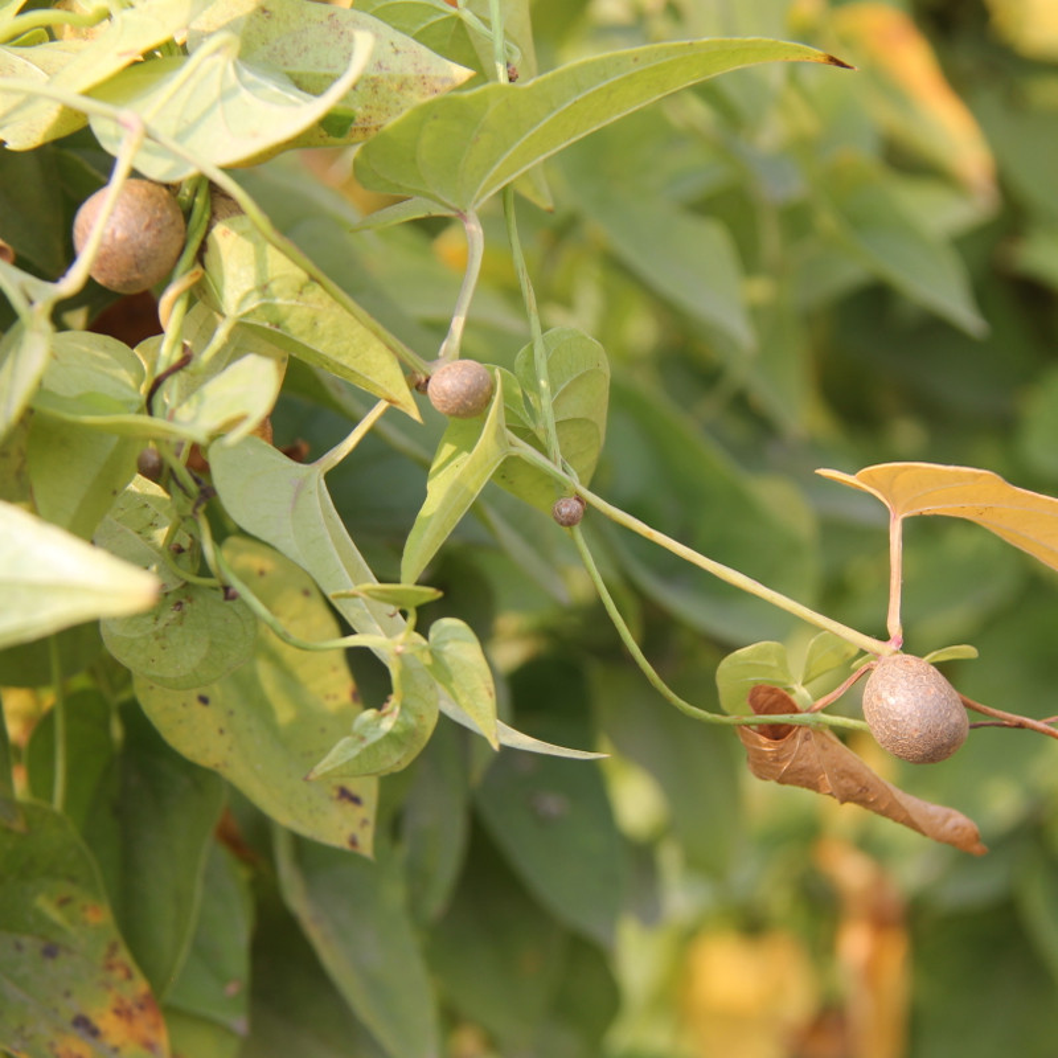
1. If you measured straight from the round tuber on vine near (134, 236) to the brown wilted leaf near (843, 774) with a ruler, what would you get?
Somewhere around 0.122 m.
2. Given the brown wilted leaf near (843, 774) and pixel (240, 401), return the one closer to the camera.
Going with pixel (240, 401).
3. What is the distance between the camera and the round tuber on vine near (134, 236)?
The camera is 0.239 m from the round tuber on vine near (134, 236).
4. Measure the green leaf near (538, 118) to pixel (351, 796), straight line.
Just about 0.113 m.
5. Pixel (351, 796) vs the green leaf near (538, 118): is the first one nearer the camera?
No.
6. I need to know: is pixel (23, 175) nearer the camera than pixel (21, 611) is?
No.
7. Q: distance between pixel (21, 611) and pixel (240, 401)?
Looks like 0.039 m.
